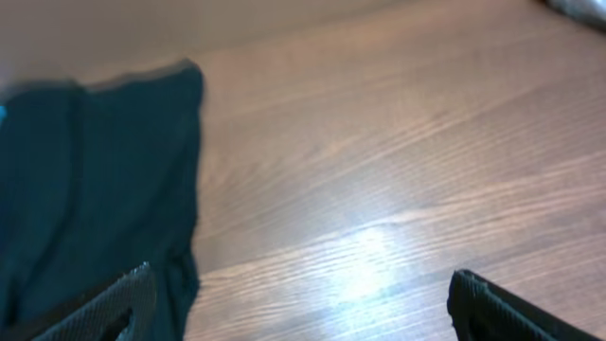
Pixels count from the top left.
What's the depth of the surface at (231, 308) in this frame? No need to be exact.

13 in

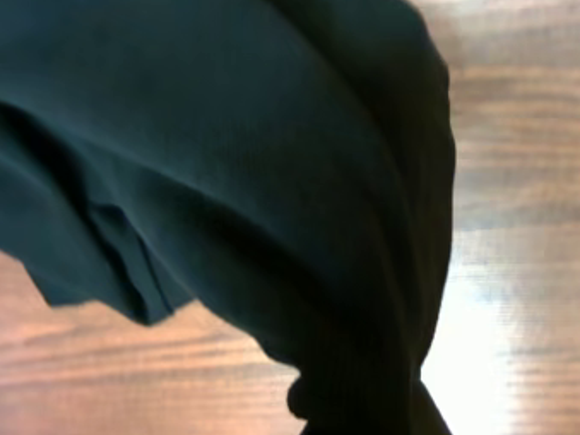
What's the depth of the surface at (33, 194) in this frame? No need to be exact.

14 in

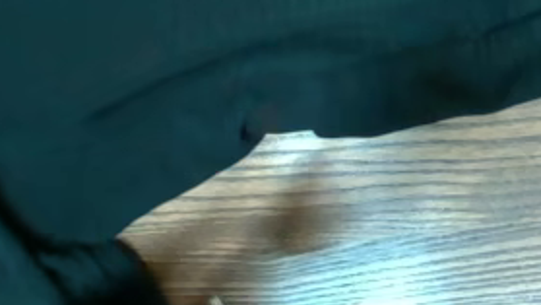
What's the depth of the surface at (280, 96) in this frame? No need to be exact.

12 in

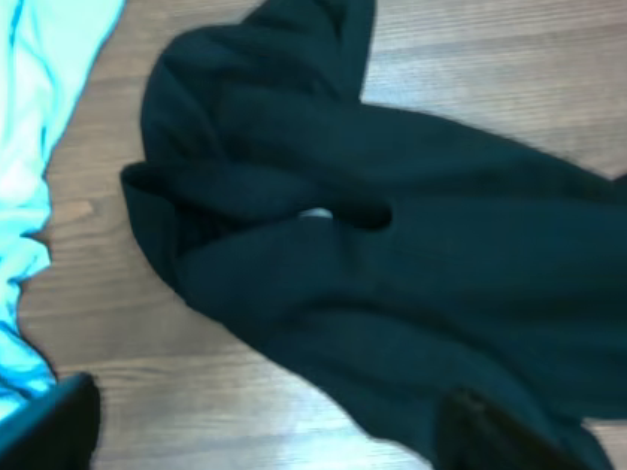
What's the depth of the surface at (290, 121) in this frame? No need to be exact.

14 in

